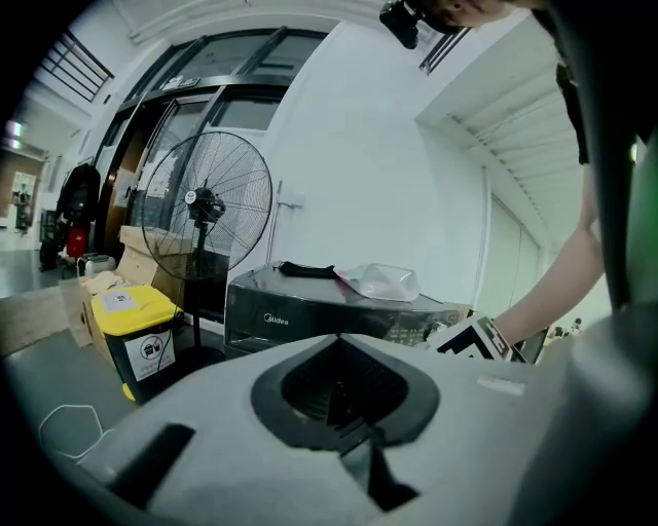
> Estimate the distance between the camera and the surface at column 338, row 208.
101.5 centimeters
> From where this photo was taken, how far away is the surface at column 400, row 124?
103.6 centimeters
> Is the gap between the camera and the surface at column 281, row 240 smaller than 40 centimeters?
no
